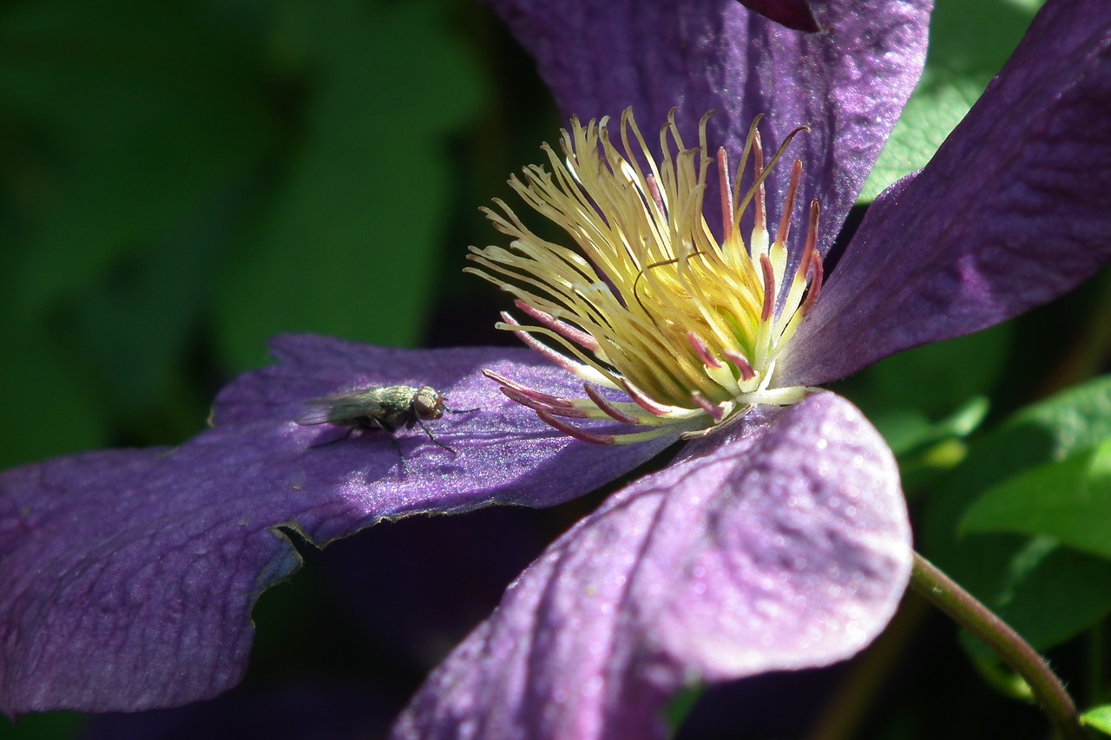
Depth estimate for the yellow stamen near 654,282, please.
Roughly 8.2 centimetres
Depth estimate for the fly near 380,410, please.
Roughly 8.4 centimetres
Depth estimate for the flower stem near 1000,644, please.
Roughly 7.3 centimetres
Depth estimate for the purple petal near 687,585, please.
Roughly 6.3 centimetres
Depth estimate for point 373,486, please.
Roughly 8.3 centimetres
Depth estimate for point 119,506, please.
Roughly 8.3 centimetres
